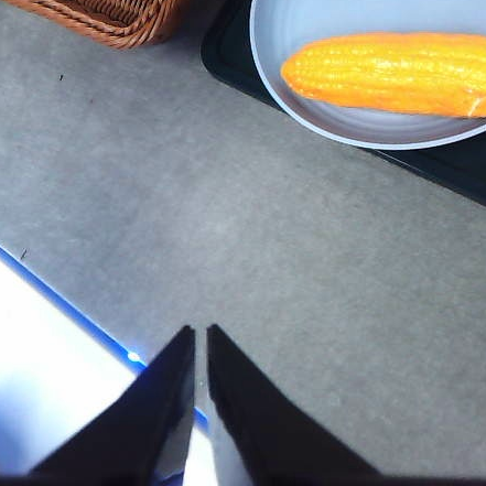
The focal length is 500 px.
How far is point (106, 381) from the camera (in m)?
0.363
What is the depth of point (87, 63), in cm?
43.5
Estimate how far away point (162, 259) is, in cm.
36.7
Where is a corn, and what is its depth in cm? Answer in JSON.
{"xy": [435, 73], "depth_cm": 27.3}
